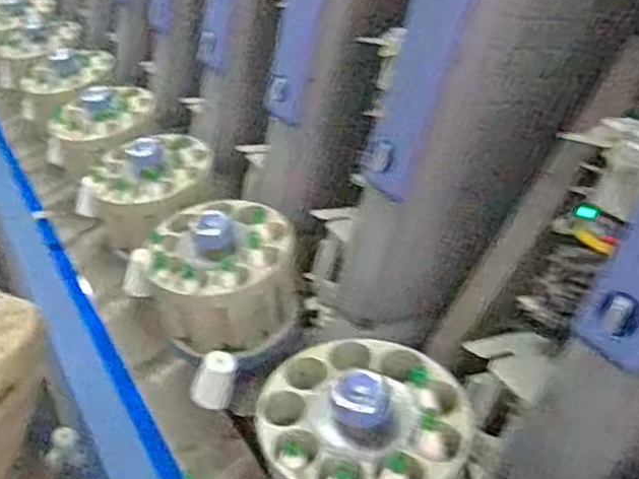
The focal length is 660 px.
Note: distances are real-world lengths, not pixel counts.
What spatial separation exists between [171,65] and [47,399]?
3.163 feet

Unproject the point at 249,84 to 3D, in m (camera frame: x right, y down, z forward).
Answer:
(-0.175, -0.355, 1.592)

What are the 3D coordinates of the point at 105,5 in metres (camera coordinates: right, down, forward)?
(-0.708, -0.763, 2.164)

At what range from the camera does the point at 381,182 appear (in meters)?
1.10

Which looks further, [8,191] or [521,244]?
[8,191]

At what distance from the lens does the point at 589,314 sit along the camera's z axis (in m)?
0.84

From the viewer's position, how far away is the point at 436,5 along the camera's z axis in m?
1.01

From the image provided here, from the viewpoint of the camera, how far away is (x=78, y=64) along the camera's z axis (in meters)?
1.74

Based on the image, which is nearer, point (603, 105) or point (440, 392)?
point (440, 392)

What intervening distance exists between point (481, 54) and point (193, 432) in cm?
105.2

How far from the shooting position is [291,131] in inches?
52.78

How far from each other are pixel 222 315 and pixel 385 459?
0.37 metres

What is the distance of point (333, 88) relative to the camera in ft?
4.24

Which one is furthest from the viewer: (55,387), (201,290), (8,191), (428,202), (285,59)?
(8,191)

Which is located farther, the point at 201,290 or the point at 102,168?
the point at 102,168

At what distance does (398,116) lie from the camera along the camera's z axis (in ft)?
3.50

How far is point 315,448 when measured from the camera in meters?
0.79

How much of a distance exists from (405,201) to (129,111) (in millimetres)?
721

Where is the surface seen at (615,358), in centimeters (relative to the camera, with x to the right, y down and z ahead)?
(32.7, 14.3, 85.1)

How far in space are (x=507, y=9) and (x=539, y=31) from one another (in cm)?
6.4

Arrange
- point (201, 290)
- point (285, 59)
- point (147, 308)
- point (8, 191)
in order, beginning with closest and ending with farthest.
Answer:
point (201, 290), point (285, 59), point (147, 308), point (8, 191)

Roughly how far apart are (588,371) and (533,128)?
41.1 centimetres

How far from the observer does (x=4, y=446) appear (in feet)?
2.67
